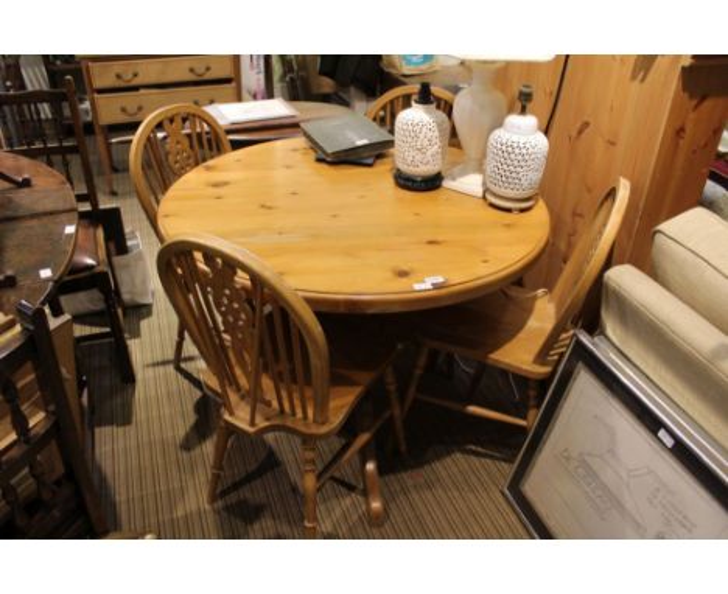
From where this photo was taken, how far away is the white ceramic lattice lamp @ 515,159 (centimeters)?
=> 216.1 centimeters from the camera.
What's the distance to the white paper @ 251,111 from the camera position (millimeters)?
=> 3097 millimeters or so.
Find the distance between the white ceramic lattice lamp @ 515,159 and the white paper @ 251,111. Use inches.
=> Around 49.4 inches, point to point.
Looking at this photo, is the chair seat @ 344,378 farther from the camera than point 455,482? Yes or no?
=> no
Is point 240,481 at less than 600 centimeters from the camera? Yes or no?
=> yes
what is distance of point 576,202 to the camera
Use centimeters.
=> Around 254.2 centimeters.
